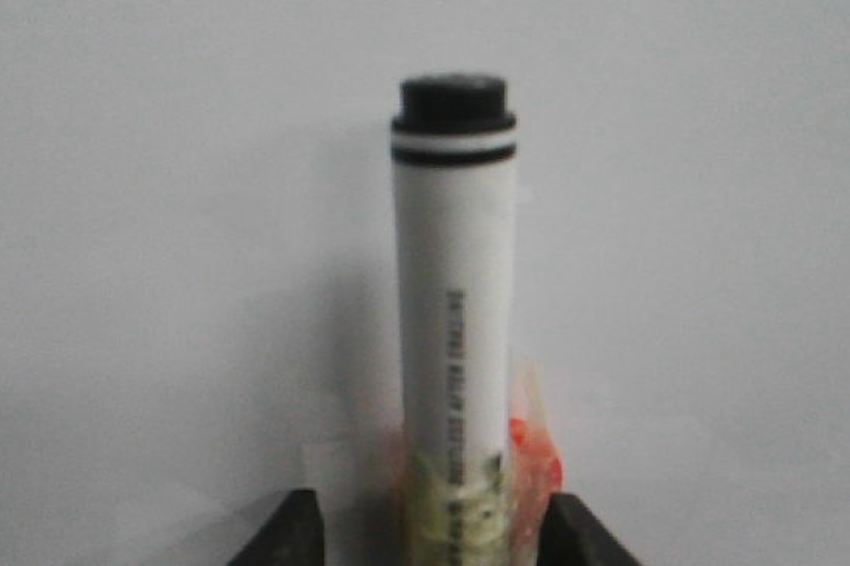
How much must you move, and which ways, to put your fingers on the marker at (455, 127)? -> 0.3 centimetres right, then 6.2 centimetres up, then 0.5 centimetres back.
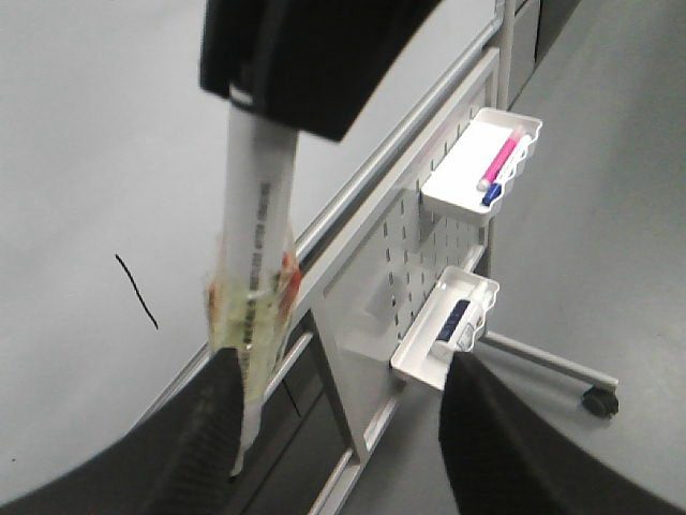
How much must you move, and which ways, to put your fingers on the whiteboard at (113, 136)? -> 10.6 centimetres left, then 2.8 centimetres up, then 15.6 centimetres forward.
